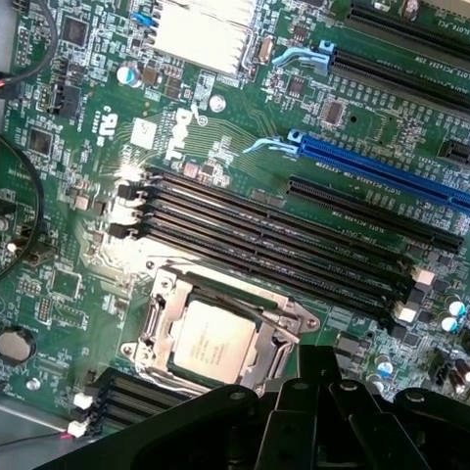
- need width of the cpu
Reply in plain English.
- Edge to edge, the cpu spans 4.4 centimeters.
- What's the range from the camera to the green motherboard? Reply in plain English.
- The camera depth at the green motherboard is 20.5 centimeters.
